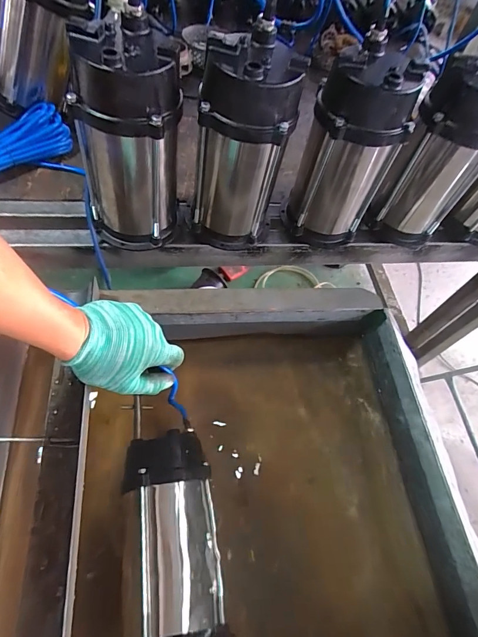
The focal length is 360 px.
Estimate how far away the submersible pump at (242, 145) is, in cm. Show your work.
Edge pixels: (263, 16), (226, 246)
Physical size: about 32.7 cm
Size in pixels = sqrt((263 - 226)^2 + (246 - 16)^2) = 233 px
Depth = focal length * physical size / size in pixels = 360 * 32.7 / 233 = 50.5 cm
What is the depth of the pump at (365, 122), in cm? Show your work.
Edge pixels: (399, 52), (295, 236)
Physical size: about 30.5 cm
Size in pixels = sqrt((399 - 295)^2 + (236 - 52)^2) = 211 px
Depth = focal length * physical size / size in pixels = 360 * 30.5 / 211 = 52.0 cm
